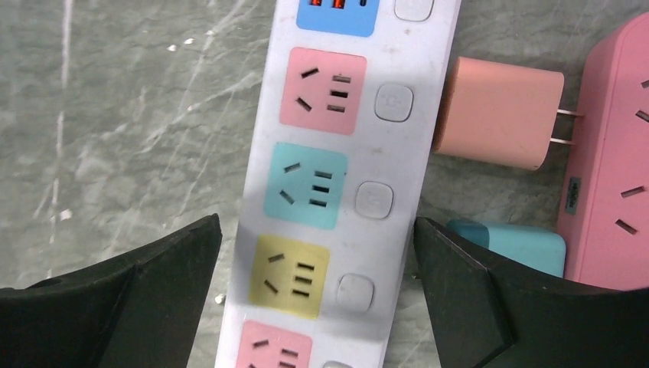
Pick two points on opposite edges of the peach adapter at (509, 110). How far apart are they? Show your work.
Real size ≈ 3.9 cm
Endpoints: (500, 164), (518, 66)
Apparent size = √((518 − 500)² + (164 − 66)²) = 100 px
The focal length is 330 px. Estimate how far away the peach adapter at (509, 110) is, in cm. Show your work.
Distance from the camera = focal length × real size / apparent size = 330 × 3.9 / 100 = 12.9 cm
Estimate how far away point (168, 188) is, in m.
0.191
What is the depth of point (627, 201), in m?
0.125
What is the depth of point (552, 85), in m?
0.127
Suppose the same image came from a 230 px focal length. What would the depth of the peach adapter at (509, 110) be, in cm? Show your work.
Distance from the camera = focal length × real size / apparent size = 230 × 3.9 / 100 = 9.0 cm
